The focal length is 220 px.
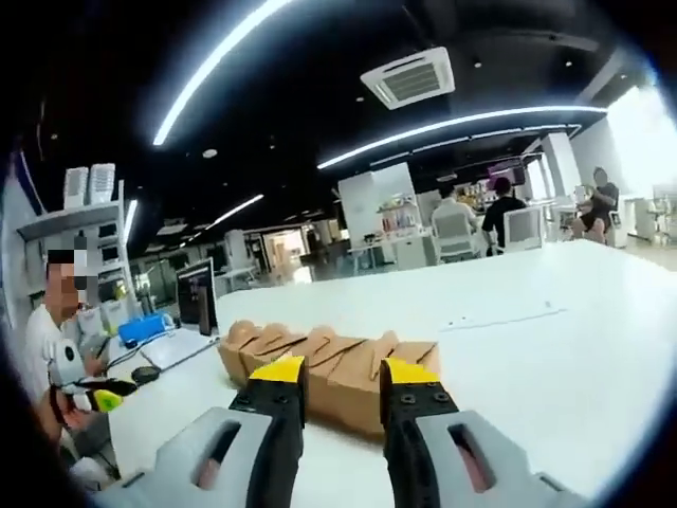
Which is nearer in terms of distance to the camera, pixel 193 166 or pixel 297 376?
pixel 297 376

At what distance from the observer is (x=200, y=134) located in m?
2.141

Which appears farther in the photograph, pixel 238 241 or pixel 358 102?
pixel 238 241

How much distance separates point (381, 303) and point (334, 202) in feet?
16.877

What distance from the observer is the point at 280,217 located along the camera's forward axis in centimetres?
517.1

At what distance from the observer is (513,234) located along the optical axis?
1.679m

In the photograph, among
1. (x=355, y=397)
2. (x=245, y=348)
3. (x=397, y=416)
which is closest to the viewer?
(x=397, y=416)

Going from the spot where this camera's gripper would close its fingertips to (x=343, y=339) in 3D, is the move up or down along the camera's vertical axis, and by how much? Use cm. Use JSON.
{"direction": "down", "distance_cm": 6.3}

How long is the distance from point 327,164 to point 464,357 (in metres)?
4.466

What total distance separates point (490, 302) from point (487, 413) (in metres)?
0.340

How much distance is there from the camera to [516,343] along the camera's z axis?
26.4cm

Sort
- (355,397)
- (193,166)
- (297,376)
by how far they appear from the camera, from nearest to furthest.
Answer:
(297,376)
(355,397)
(193,166)

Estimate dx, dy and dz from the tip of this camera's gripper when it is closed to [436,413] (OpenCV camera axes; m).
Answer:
(0.022, 0.001, -0.068)

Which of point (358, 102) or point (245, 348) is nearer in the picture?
point (245, 348)

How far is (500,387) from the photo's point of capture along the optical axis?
19.6 centimetres

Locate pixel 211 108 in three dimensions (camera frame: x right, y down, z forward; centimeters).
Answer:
(-149.0, -165.3, 176.1)

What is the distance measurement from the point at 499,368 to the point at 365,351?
0.670 feet

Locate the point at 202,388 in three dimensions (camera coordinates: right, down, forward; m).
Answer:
(-0.290, 0.275, 0.329)

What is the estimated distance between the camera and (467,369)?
0.262m

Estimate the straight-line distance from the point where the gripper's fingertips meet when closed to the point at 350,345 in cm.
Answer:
16.0

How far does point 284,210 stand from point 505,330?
17.483ft

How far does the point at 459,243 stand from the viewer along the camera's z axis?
2398 millimetres

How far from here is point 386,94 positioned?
6.618 feet

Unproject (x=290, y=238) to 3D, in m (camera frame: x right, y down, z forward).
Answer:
(-1.265, -0.402, 5.175)

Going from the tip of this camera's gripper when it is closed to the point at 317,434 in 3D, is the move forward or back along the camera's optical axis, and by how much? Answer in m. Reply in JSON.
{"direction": "forward", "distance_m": 0.085}

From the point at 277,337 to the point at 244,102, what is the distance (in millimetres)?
2622

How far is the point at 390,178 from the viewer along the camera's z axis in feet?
13.352
